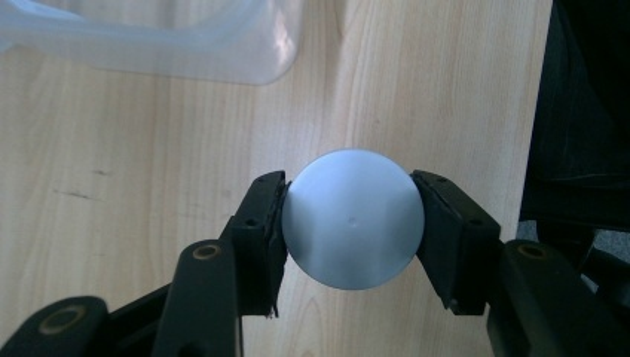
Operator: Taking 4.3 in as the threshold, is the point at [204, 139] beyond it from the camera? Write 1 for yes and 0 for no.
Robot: 1
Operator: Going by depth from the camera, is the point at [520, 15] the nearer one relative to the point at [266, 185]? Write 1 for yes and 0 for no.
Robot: 0
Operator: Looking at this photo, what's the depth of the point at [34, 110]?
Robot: 9.7 in
